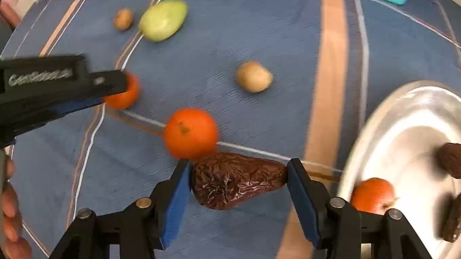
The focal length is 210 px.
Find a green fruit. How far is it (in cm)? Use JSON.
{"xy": [162, 19], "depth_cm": 18.1}
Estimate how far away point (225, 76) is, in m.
0.180
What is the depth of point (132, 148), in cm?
16.4
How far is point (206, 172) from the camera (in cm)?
10.9
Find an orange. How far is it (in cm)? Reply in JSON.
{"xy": [190, 132], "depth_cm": 13.5}
